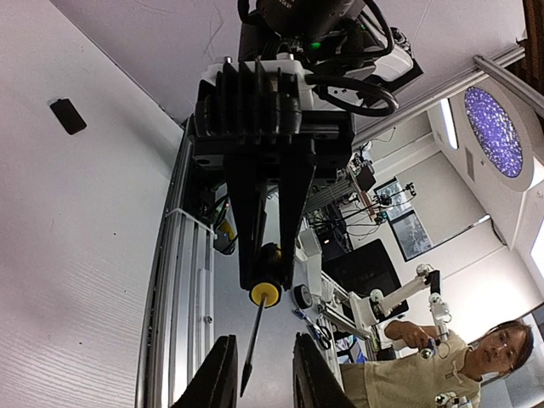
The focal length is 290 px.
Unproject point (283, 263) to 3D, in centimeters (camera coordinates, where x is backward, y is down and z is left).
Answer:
(-16.5, 3.7, -1.1)

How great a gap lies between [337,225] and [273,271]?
3.340 meters

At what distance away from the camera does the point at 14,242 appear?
215mm

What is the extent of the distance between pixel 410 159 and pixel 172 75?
5.862 metres

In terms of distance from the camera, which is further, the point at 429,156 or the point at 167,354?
the point at 429,156

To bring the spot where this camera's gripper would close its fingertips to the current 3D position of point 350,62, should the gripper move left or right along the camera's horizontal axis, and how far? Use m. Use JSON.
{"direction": "right", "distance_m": 0.072}

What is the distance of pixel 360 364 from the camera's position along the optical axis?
34.94 inches

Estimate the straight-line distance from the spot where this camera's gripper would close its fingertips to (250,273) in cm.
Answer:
7.2

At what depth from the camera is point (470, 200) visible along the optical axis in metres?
4.378

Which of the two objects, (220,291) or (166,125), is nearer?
(220,291)

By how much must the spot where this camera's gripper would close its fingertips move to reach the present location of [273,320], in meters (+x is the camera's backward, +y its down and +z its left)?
(-0.452, 0.189, -0.018)

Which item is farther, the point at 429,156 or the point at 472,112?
the point at 429,156

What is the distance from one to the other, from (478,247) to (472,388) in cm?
442.2

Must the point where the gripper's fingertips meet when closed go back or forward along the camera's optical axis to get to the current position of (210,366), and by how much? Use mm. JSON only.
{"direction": "back", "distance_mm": 22}

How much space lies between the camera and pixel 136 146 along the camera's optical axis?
458mm

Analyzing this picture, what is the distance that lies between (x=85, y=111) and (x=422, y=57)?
72.8 centimetres

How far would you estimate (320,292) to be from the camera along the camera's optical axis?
0.778m

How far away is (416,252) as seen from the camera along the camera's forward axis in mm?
4679

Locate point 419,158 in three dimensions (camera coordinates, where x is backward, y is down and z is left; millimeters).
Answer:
(-5403, -841, -3223)

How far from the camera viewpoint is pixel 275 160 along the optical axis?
0.169 metres

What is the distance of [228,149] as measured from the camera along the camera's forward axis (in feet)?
0.555

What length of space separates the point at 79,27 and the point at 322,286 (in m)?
0.898

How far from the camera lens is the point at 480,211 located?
416.9 cm

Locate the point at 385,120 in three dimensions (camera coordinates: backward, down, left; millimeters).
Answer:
(-692, -205, -315)

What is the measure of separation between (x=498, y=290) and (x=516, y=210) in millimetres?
1338

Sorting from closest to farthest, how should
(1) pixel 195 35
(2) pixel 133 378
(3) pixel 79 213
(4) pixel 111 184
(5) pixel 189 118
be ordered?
(2) pixel 133 378
(3) pixel 79 213
(4) pixel 111 184
(1) pixel 195 35
(5) pixel 189 118

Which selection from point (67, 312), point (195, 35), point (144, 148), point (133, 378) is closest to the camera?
point (67, 312)
